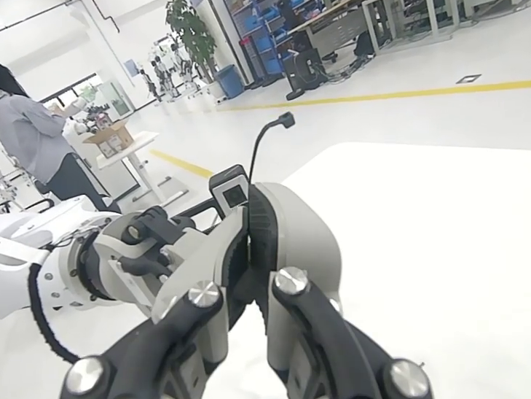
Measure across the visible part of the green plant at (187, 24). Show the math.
Actual size ≈ 127.3 cm
Edge pixels: (170, 0), (216, 67)
Apparent size = √((216 - 170)² + (67 - 0)²) = 81 px
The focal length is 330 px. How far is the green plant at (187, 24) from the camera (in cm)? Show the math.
Depth = focal length × actual size / apparent size = 330 × 127.3 / 81 = 518.6 cm
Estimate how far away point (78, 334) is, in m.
1.952
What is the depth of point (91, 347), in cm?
178.2
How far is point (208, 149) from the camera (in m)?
3.770
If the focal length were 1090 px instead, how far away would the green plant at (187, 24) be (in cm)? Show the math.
Depth = focal length × actual size / apparent size = 1090 × 127.3 / 81 = 1713.0 cm
